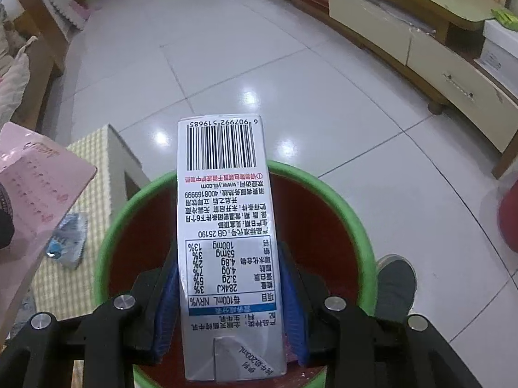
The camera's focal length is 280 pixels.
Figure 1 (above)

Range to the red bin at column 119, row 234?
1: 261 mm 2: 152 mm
1

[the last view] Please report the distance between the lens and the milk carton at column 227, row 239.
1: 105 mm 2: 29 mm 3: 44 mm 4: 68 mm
1

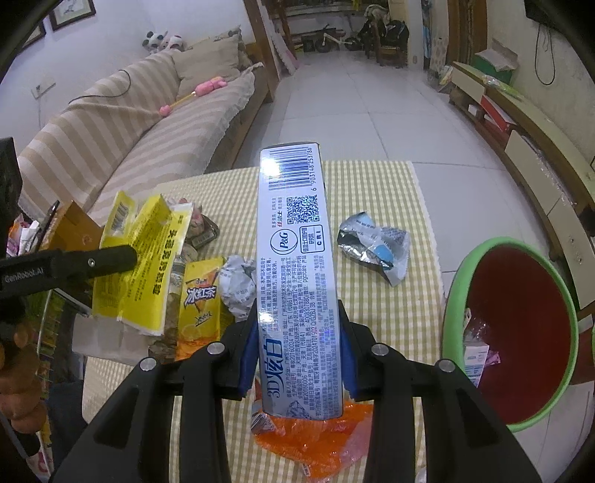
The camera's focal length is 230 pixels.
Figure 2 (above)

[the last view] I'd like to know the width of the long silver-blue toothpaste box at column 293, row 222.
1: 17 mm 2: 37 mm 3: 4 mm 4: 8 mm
2

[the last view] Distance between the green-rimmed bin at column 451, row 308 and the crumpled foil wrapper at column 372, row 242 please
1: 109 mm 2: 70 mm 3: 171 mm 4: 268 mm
1

